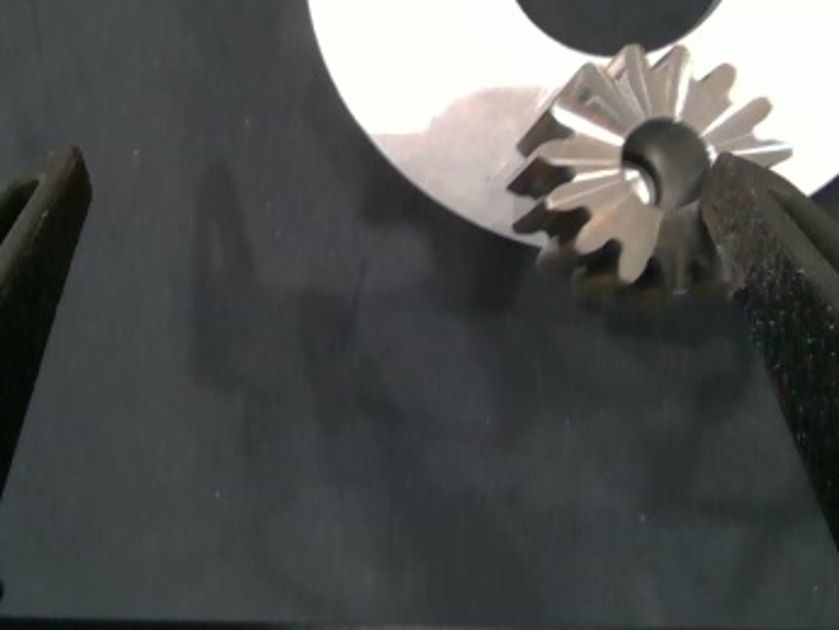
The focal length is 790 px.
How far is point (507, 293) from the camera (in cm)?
19.0
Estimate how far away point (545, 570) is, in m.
0.195
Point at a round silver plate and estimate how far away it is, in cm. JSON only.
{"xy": [828, 15], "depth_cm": 16.1}
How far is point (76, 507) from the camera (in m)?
0.211
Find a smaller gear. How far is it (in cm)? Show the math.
Location: (633, 132)
Edge pixels: (583, 258), (702, 77)
Apparent span = √((702 − 583)² + (258 − 77)²) = 217 px
Actual span ≈ 3.8 cm
Depth = focal length × actual span ÷ apparent span = 790 × 3.8 ÷ 217 = 13.8 cm
